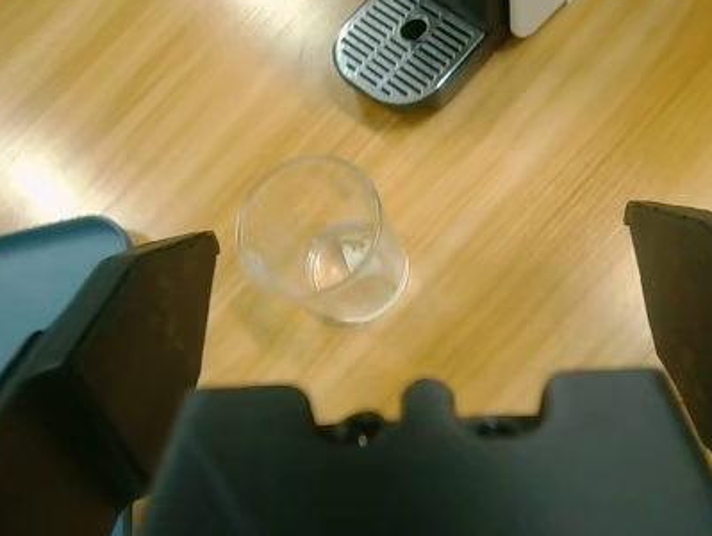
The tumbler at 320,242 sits thirty-four centimetres from the camera.
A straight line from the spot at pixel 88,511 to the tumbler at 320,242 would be twenty-six centimetres long.
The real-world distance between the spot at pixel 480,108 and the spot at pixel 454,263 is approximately eleven centimetres.
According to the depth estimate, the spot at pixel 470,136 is thirty-three centimetres from the camera.
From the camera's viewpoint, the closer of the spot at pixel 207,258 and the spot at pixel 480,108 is the spot at pixel 207,258.
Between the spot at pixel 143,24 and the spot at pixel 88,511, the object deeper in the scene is the spot at pixel 143,24.
